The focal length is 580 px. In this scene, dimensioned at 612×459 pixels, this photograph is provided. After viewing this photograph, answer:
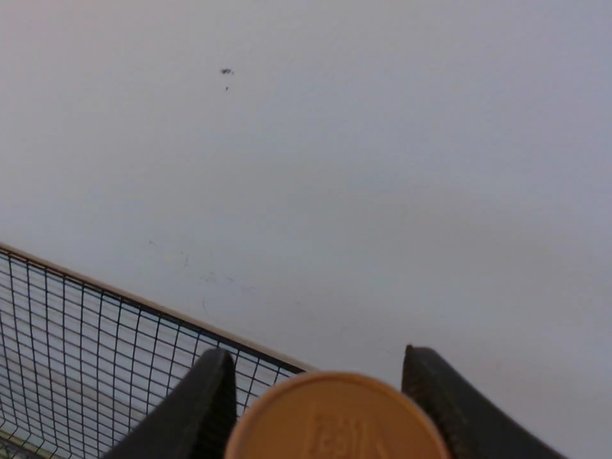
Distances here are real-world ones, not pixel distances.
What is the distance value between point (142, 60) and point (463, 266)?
186mm

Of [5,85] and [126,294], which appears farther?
[126,294]

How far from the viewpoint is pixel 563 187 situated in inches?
10.03

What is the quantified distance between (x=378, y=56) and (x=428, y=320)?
14.7cm

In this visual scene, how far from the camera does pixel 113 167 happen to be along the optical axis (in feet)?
1.05

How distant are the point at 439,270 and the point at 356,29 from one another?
0.13 meters

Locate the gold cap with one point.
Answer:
(334,414)

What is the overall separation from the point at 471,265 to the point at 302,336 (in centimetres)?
11.5

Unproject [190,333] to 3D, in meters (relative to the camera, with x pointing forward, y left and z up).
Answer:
(0.380, 0.076, -0.069)

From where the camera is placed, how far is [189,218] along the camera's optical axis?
325 millimetres

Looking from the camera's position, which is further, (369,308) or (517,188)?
(369,308)

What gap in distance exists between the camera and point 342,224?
11.67 inches

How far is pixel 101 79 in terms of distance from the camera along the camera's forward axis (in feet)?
0.96

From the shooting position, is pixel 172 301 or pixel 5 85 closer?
pixel 5 85

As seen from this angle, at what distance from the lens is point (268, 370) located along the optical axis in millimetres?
374

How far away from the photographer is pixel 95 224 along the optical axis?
1.148 feet

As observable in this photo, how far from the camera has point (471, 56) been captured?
9.30 inches

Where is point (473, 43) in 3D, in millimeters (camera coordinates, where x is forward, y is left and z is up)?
(234, -67, 74)
